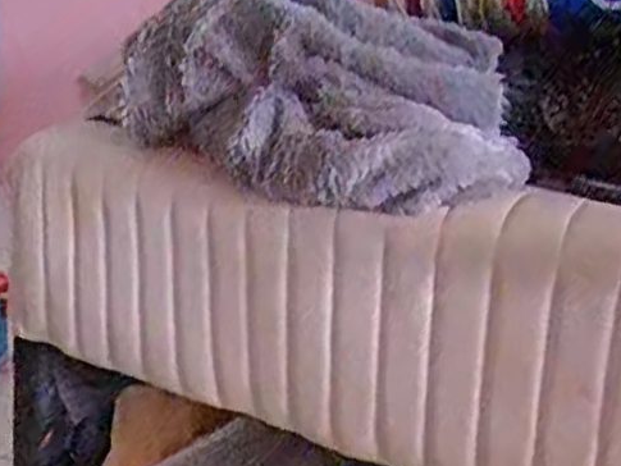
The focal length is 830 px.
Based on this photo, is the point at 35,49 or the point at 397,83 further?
the point at 35,49

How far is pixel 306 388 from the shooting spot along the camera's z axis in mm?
877

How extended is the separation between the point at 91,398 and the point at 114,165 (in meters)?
0.421

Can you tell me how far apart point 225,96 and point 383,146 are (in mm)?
201

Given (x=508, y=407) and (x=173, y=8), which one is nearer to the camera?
(x=508, y=407)

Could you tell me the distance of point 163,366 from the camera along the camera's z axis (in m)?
0.993

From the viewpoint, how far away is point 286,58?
854 millimetres

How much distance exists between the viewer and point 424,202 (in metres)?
0.779

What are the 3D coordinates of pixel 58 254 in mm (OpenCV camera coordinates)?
(-322, 27, 1048)

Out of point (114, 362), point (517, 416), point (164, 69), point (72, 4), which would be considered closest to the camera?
point (517, 416)

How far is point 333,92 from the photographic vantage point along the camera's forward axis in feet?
2.748

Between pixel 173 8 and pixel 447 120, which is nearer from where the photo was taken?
pixel 447 120

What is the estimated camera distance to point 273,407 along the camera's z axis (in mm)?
907

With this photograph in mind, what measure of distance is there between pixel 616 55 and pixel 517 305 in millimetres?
351

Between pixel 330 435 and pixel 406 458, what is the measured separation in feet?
0.273

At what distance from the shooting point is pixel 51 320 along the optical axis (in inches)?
42.55

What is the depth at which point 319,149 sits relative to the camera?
0.786m

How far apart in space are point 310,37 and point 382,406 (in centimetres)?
38.1

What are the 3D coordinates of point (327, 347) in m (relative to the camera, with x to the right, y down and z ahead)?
(0.017, 0.118, 0.854)

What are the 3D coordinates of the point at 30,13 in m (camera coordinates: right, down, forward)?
(-0.619, -0.485, 1.802)

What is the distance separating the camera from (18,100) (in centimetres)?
186.2

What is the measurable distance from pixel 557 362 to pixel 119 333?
0.534 metres

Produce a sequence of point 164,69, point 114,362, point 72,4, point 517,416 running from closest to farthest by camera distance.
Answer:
point 517,416
point 164,69
point 114,362
point 72,4
